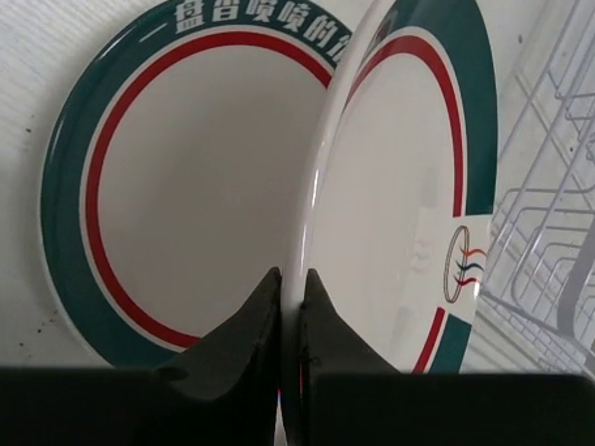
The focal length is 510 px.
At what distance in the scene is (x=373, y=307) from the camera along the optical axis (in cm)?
19.9

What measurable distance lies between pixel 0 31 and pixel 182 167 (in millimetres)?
86

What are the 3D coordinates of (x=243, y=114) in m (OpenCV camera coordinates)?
(-0.026, -0.053, 0.250)

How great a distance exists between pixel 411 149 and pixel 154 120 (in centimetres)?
11.0

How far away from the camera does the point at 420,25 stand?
176 millimetres

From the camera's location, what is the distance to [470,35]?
7.89 inches

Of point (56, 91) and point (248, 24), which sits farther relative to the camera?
point (248, 24)

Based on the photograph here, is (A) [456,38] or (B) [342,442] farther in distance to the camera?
(A) [456,38]

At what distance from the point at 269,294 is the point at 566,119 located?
0.425m

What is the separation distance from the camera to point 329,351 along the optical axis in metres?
0.087

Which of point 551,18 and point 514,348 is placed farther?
point 514,348

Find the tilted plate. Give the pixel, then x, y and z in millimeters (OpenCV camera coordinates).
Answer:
(412, 153), at (45, -27, 198)

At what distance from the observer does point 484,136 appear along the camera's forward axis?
0.771 feet

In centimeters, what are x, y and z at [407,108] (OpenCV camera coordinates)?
(4.1, -4.3, 18.9)

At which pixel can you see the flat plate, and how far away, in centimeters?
(191, 185), 24.2 centimeters

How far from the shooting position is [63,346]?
22.3cm

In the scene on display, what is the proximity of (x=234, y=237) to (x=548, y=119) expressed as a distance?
0.323 metres

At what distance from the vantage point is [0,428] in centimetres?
3.2

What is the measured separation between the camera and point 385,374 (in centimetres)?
3.4
